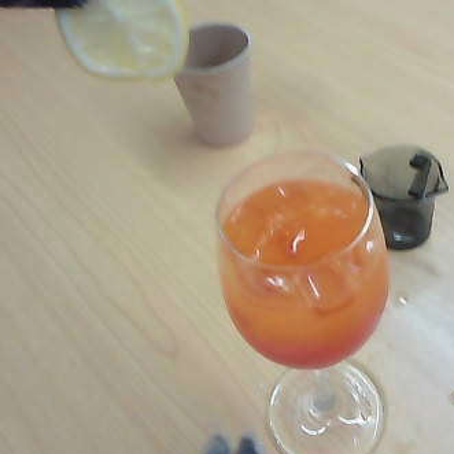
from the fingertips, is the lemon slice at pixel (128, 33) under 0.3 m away yes
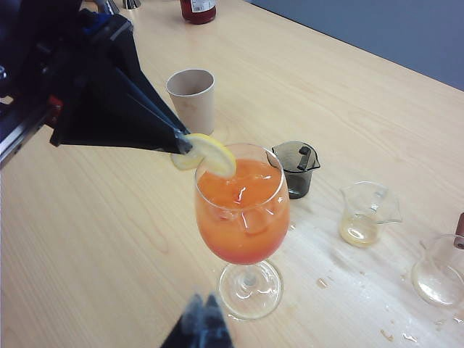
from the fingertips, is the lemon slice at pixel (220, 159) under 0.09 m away no
